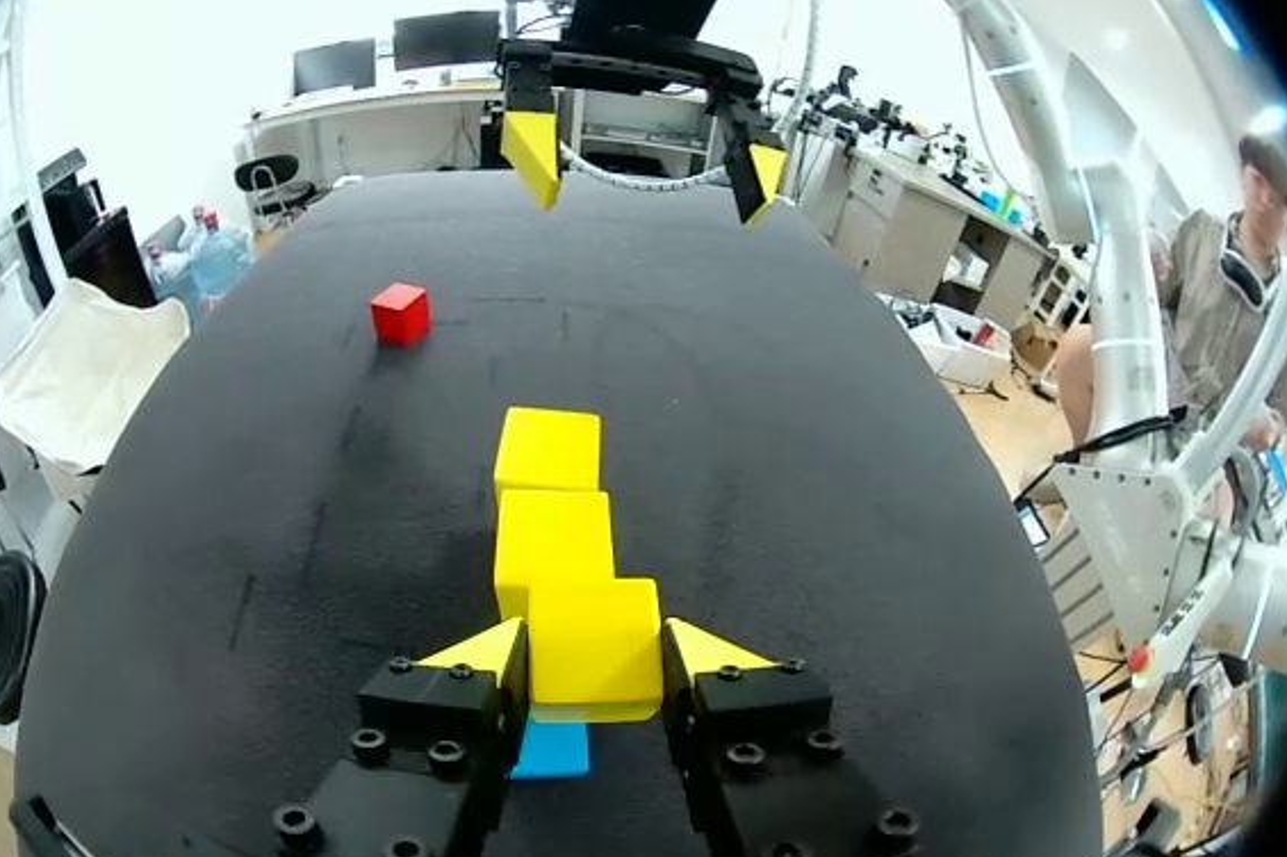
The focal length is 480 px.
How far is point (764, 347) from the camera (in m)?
0.351
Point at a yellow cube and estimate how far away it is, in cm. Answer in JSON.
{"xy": [554, 536], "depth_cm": 12.6}
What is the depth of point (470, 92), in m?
1.759
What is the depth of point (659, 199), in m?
0.559
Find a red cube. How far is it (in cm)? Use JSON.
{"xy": [402, 308], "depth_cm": 29.6}
